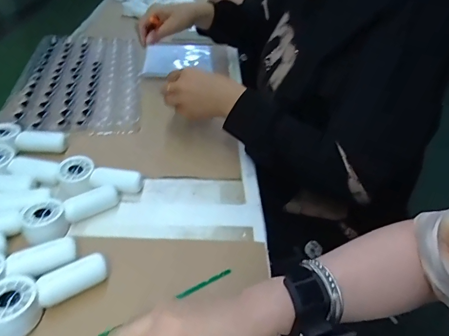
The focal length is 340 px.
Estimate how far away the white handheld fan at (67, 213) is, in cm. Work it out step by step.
Edges: (21, 228), (119, 198)
Physical span ≈ 12.8 cm
Apparent span = √((119 - 21)² + (228 - 198)²) = 102 px
Distance from the camera = focal length × physical span / apparent span = 340 × 12.8 / 102 = 42.7 cm
